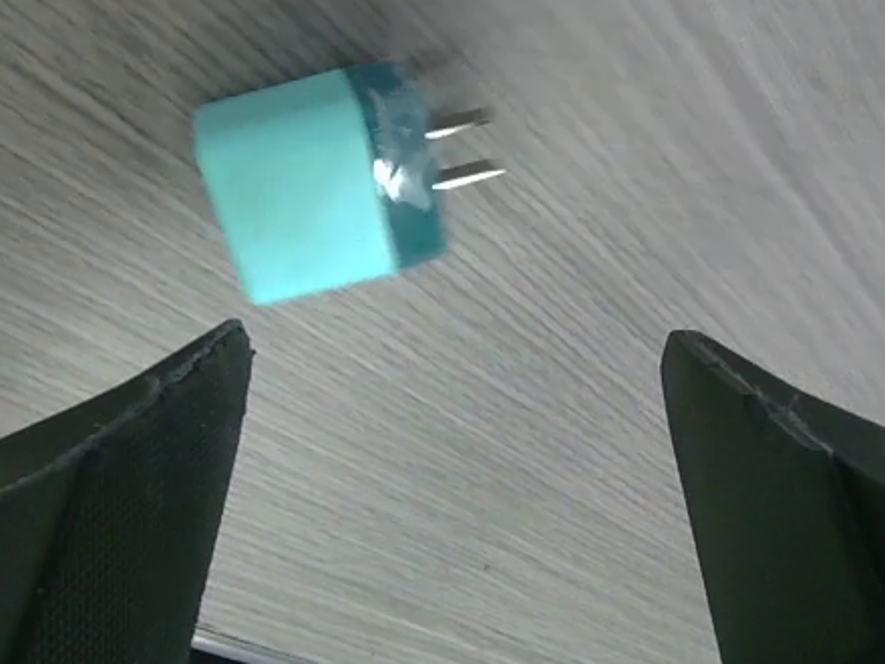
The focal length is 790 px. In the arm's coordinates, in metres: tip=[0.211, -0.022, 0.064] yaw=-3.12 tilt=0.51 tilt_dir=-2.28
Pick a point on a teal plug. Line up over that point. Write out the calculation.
Teal plug: at (324, 180)
Spot straight below the gripper: (417, 269)
Offset right in the image ~ -0.018 m
Offset up in the image ~ 0.023 m
Image right, in the arm's axes = (cos(yaw), sin(yaw)) = (cos(-3.12), sin(-3.12)) = (-1.000, -0.022)
Image up, in the arm's axes = (-sin(yaw), cos(yaw)) = (0.022, -1.000)
Move = offset right * image right + offset up * image up = -0.018 * (-1.000, -0.022) + 0.023 * (0.022, -1.000) = (0.019, -0.023) m
Target = tip + move = (0.211, -0.022) + (0.019, -0.023) = (0.230, -0.045) m
Distance to move = sqrt(0.019**2 + (-0.023)**2) = 0.030 m
Already lined up (within 0.02 m)? 0.030 >= 0.02, so no
